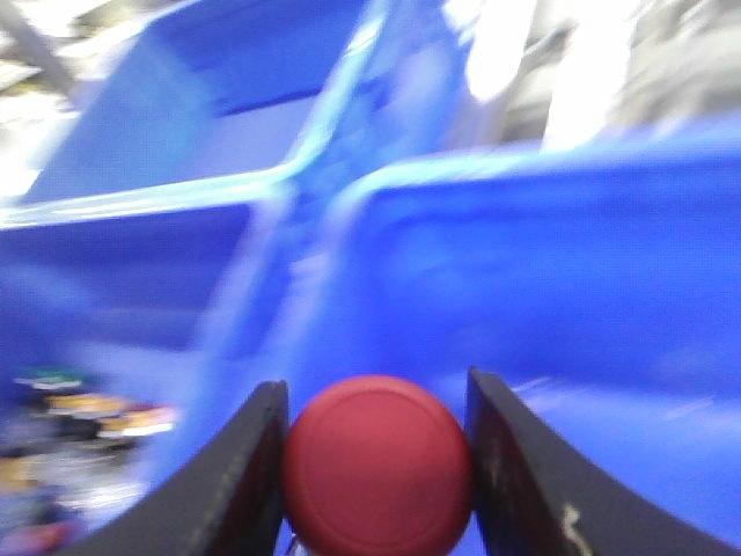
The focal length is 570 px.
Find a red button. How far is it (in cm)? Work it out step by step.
Pixel: (379, 475)
Edge pixels: (283, 466), (471, 466)
Size in the image = 471 - 283 = 188 px
Real size ≈ 3.4 cm
Distance from the camera = focal length × real size / size in the image = 570 × 3.4 / 188 = 10.3 cm
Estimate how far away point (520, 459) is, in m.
0.082
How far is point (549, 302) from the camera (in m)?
0.364
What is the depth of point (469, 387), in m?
0.110
